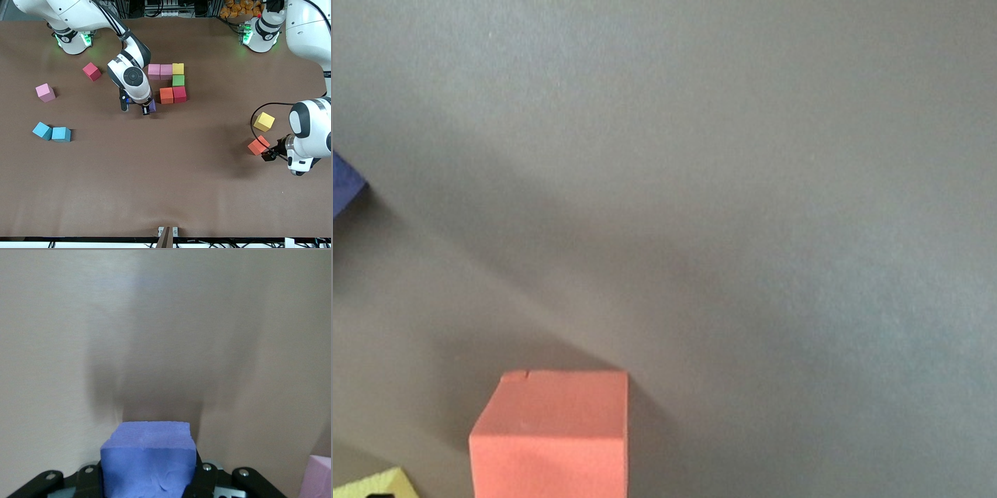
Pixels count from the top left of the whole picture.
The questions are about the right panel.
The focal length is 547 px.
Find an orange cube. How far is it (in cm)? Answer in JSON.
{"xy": [550, 466], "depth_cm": 20.9}
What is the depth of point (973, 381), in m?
0.25
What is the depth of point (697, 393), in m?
0.26
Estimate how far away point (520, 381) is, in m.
0.25
